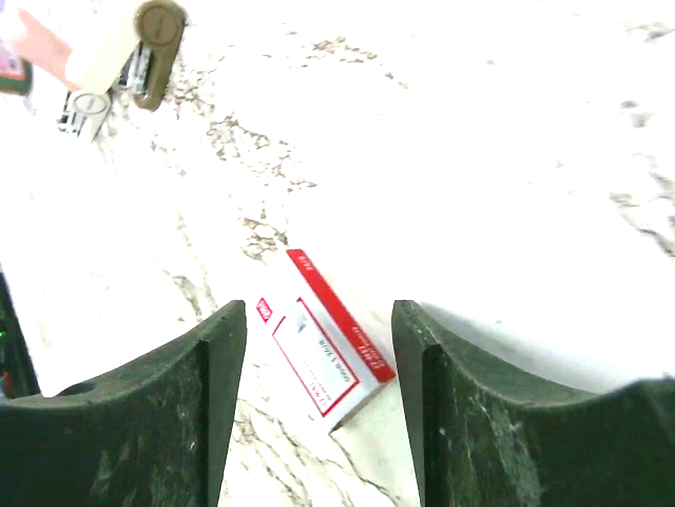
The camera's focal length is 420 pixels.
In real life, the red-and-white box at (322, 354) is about 6.8 cm long.
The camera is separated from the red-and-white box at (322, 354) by 16.5 cm.
